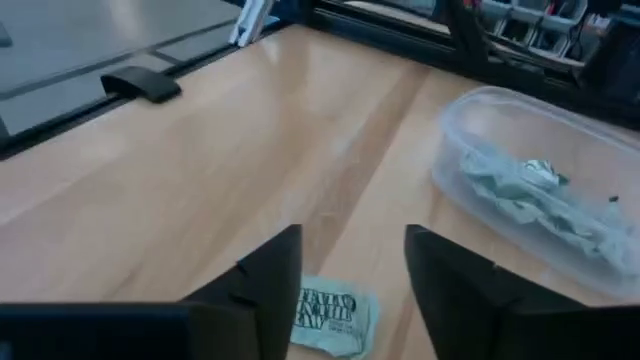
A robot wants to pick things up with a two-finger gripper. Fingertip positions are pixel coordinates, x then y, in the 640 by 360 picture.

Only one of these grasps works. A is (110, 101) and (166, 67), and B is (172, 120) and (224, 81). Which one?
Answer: A

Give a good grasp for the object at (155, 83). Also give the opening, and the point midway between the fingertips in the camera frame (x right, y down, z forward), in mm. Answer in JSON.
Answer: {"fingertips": [[110, 103], [168, 66]], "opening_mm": 70, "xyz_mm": [-141, -78, 254]}

